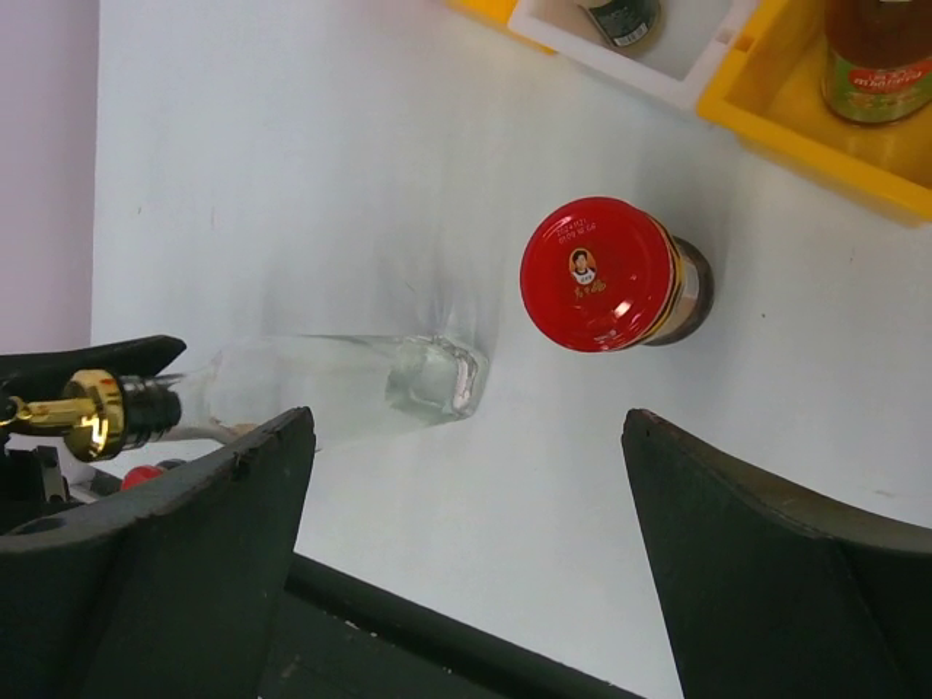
How far from the tips of my gripper is the red-lidded jar @ (609, 283)? I need it in millimetres. Answer in JSON.
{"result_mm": 113}
Right or left: which way to slide the gripper toward the yellow-capped sauce bottle @ (878, 76)? Answer in JSON.
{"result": "right"}
what depth is the yellow-capped sauce bottle @ (878, 76) at
I need it in millimetres. Answer in JSON.
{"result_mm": 233}
